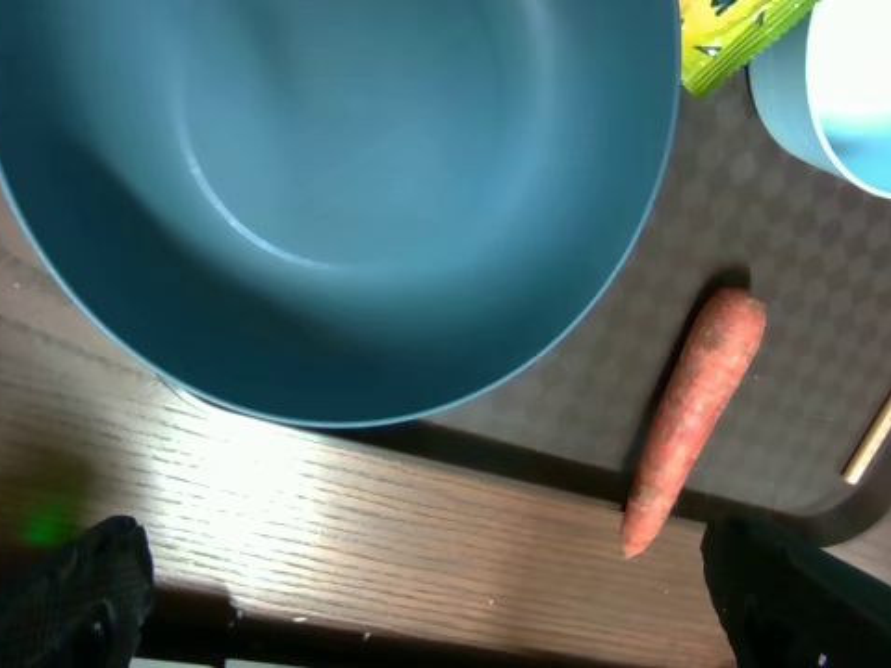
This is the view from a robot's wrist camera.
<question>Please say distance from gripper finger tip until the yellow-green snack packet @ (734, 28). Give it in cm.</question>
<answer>20.5 cm.</answer>
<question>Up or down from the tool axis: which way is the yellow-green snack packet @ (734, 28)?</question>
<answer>Up.</answer>
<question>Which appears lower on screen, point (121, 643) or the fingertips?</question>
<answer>Point (121, 643).</answer>
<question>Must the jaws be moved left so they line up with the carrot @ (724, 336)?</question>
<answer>No.</answer>
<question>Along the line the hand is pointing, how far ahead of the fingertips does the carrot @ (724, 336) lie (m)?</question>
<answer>0.163 m.</answer>
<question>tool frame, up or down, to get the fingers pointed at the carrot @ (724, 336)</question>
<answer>Down.</answer>
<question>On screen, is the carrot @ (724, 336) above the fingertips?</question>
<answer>Yes.</answer>
